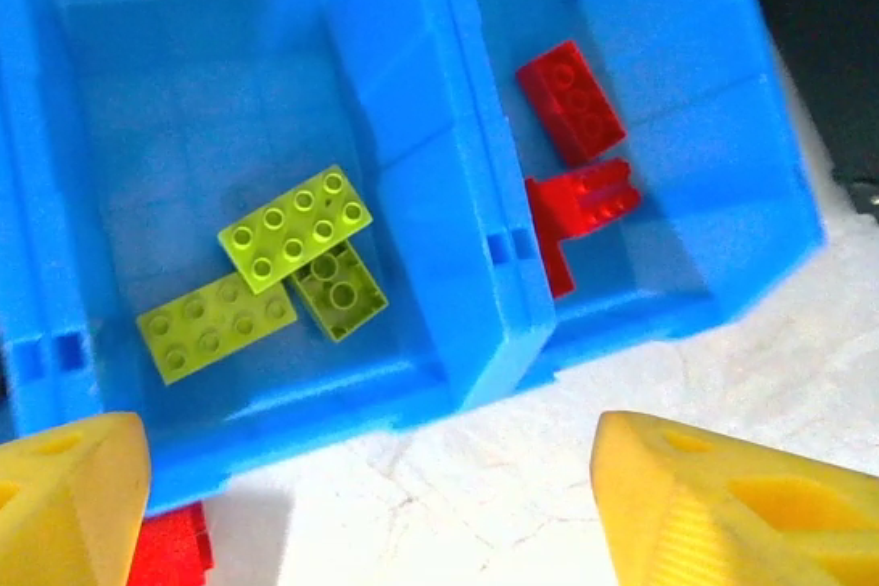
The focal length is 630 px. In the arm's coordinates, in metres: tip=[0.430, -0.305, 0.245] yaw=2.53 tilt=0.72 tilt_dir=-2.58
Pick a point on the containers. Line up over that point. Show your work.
Containers: pixel (12, 142)
Going straight down, the gripper lands at: (218, 374)
Gap right in the picture ≈ -0.073 m
Gap up in the picture ≈ 0.072 m
Picture right, in the arm's axes = (cos(yaw), sin(yaw)) = (cos(2.53), sin(2.53)) = (-0.819, 0.574)
Picture up, in the arm's axes = (-sin(yaw), cos(yaw)) = (-0.574, -0.819)
Move = gap right * picture right + gap up * picture up = -0.073 * (-0.819, 0.574) + 0.072 * (-0.574, -0.819) = (0.018, -0.101) m
New position = tip + move = (0.430, -0.305) + (0.018, -0.101) = (0.448, -0.406) m
Length of the move = sqrt(0.018^2 + (-0.101)^2) = 0.103 m
Lined up before moving (within 0.02 m)? 0.103 >= 0.02, so no
